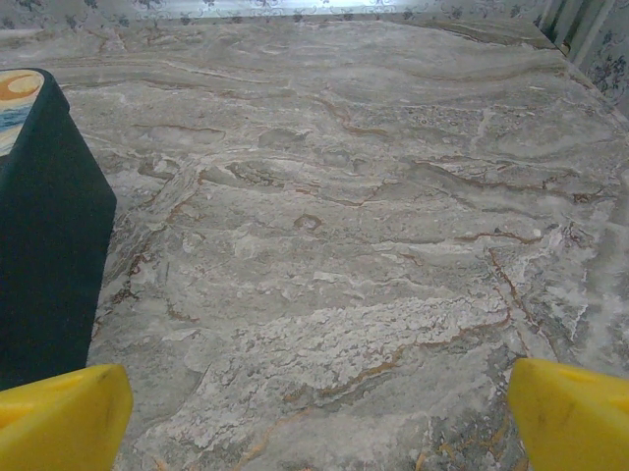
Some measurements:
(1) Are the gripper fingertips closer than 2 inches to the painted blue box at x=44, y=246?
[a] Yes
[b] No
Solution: b
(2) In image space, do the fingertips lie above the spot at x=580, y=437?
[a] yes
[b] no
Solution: a
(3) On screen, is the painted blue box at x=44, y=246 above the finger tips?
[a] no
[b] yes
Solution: b
